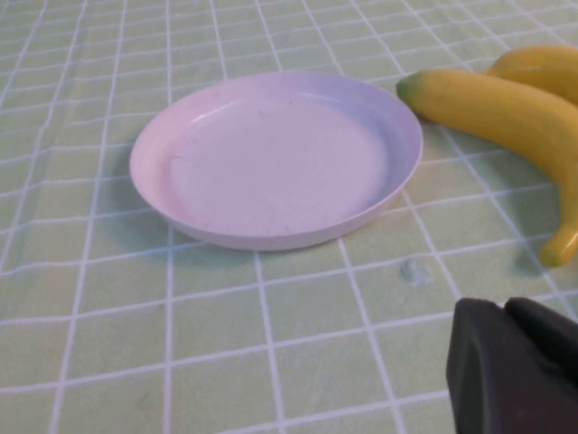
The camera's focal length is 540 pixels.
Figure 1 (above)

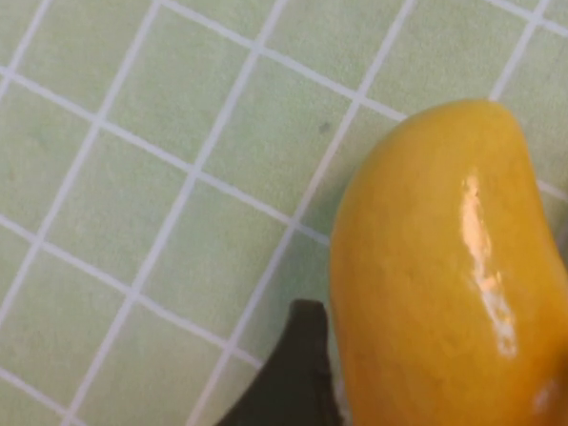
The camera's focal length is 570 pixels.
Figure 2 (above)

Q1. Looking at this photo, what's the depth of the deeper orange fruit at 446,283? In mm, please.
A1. 126 millimeters

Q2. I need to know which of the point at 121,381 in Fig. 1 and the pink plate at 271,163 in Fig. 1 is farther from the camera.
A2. The pink plate at 271,163 in Fig. 1

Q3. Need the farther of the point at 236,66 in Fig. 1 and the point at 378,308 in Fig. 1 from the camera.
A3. The point at 236,66 in Fig. 1

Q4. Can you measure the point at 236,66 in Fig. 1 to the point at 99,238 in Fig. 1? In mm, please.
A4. 232 millimeters

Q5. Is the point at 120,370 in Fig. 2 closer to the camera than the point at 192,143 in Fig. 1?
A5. Yes

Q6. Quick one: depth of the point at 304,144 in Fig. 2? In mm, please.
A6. 209 millimeters

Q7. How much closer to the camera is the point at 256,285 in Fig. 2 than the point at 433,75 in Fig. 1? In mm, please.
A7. 176 millimeters

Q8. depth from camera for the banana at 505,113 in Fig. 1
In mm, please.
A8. 345 millimeters

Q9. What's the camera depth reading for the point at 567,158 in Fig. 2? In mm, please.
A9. 193 millimeters

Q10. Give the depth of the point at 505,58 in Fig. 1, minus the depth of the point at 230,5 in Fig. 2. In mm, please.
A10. 189 millimeters

